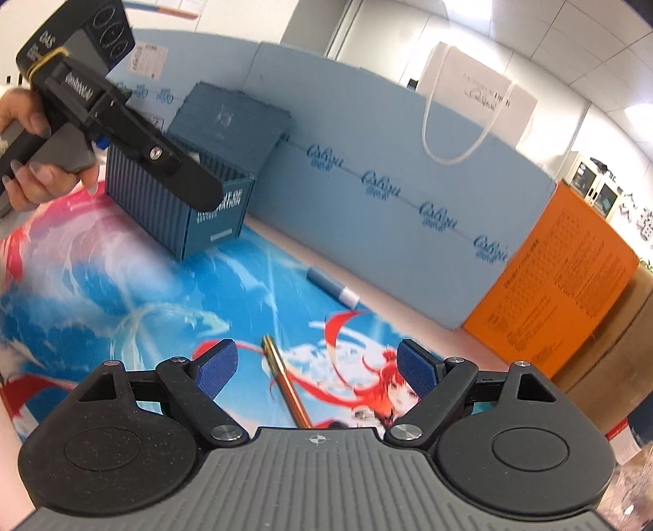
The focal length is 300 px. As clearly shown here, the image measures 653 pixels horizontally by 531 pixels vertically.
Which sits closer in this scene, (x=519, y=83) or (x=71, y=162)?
(x=71, y=162)

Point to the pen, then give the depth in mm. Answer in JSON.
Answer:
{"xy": [285, 384], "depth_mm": 252}

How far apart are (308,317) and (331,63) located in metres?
0.331

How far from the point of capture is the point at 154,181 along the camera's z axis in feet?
1.015

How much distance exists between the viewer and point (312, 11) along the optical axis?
2.608 meters

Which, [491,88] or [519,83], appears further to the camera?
[519,83]

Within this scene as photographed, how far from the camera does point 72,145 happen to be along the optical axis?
0.129 m

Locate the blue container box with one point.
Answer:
(180, 208)

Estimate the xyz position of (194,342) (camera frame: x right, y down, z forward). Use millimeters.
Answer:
(-109, 65, 258)

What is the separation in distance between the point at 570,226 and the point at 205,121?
55.7cm

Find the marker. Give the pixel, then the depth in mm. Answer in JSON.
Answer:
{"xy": [332, 288], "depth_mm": 386}

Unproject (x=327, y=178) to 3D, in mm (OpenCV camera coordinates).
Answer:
(18, -129, 409)

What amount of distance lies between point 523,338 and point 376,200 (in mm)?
321

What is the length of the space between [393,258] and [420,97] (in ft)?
0.736

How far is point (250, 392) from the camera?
0.790ft

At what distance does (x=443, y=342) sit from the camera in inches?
15.77

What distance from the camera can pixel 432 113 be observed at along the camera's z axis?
0.322 m

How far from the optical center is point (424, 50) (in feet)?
9.764

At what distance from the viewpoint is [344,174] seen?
15.67 inches

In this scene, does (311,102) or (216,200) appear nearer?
(216,200)
